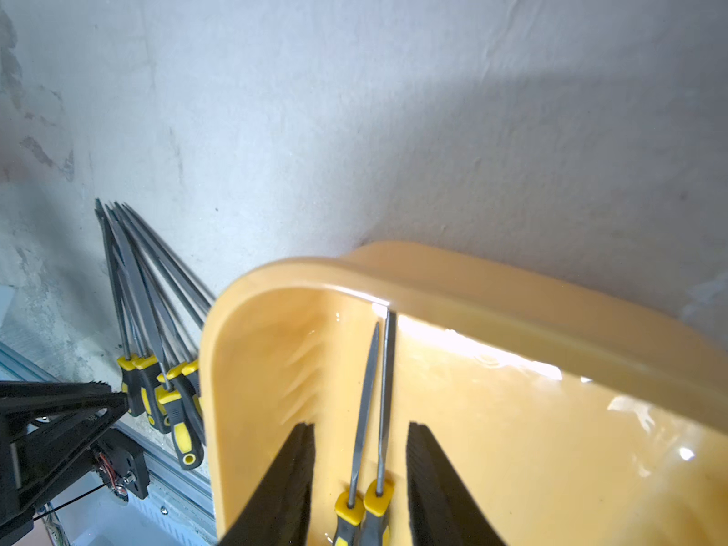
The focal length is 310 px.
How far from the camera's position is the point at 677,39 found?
0.078 metres

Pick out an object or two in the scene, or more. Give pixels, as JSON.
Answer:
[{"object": "storage box", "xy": [518, 303]}]

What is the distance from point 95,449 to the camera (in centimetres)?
34.4

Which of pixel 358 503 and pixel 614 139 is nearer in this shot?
pixel 614 139

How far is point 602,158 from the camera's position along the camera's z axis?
9.1cm

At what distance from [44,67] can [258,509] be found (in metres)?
0.283

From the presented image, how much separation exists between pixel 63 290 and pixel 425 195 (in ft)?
1.170

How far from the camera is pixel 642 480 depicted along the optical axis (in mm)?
111

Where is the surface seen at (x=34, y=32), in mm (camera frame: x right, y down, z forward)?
(-206, -140, 188)

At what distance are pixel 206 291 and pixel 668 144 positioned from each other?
218 millimetres

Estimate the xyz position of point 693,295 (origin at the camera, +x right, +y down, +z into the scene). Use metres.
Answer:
(0.098, 0.006, 0.092)

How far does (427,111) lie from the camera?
10.8cm

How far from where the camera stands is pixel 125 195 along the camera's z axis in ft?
0.653

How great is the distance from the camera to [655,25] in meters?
0.079

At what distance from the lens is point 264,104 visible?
13.4 centimetres

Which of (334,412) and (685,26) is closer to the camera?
(685,26)

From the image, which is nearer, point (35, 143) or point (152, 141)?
point (152, 141)

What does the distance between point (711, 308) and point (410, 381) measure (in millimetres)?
102
